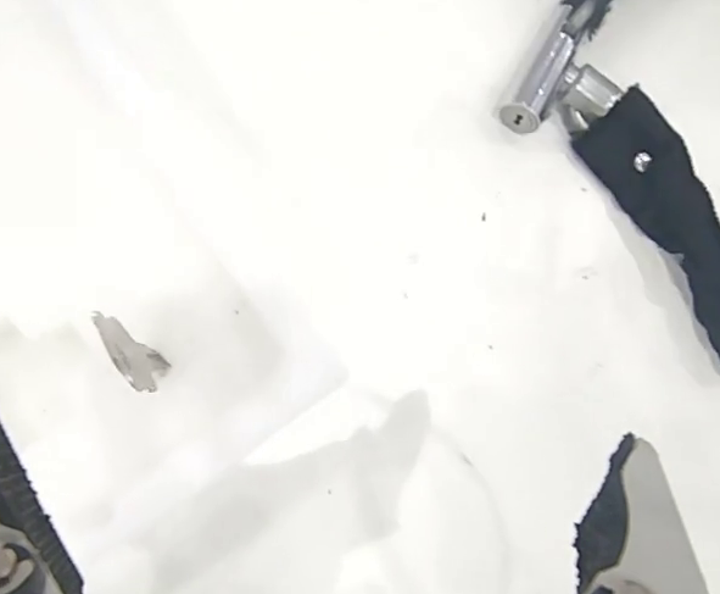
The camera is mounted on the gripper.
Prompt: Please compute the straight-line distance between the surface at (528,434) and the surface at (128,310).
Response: 0.175 m

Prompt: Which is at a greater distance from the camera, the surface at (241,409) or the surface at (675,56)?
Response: The surface at (675,56)

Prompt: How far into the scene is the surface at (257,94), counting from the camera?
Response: 0.252 m

